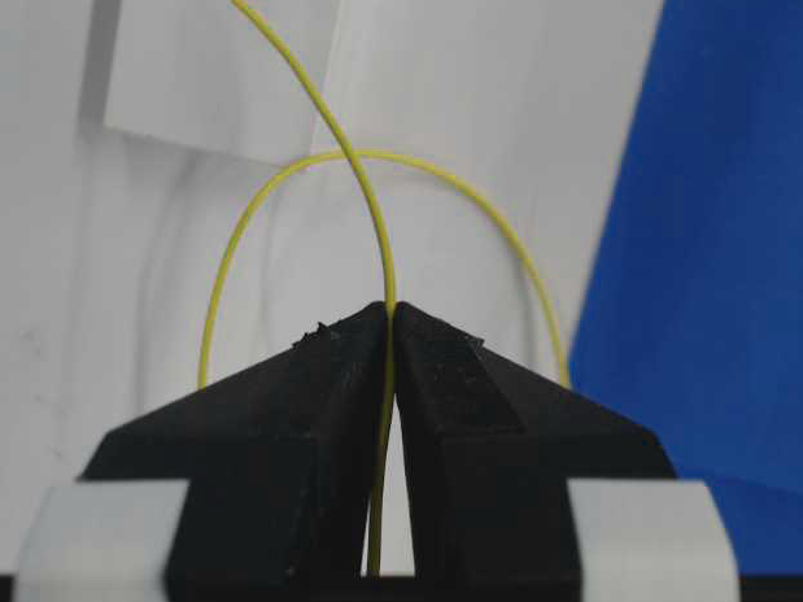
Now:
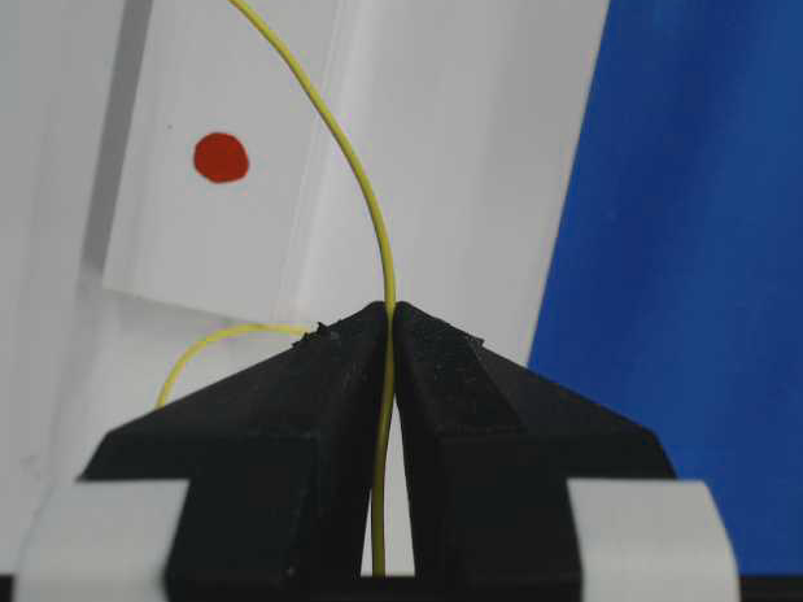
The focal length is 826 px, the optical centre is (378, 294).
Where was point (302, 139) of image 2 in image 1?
out of view
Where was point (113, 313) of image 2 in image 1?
[122, 171]
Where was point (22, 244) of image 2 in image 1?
[15, 89]
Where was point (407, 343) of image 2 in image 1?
on the gripper
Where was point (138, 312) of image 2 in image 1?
[150, 170]
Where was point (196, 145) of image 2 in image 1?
out of view
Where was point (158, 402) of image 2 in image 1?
[176, 274]
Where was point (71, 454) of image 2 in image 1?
[77, 336]
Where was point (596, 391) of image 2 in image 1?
[680, 266]
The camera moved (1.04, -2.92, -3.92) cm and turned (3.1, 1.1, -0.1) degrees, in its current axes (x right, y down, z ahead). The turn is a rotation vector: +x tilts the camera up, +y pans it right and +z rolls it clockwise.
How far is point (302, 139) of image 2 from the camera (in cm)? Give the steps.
In image 1: out of view, so can't triangulate
Estimated depth ≈ 25.7 cm
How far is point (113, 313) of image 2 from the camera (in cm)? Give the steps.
In image 1: (122, 171)
Lens distortion: small
Without the rotation = (122, 171) rotated by (-3.1, -1.1, 0.1) degrees = (106, 215)
Parallax in y = 215 - 313 = -98 px
Pixels from centre = 215 - 294 = -79 px
Depth = (focal length × move down - pixels from centre × move ahead) / parallax = (826 × (-2.92) - (-79) × (-3.92)) / (-98) = (-2411.92 - 309.68) / (-98) = -2721.6 / (-98) = 27.8 cm
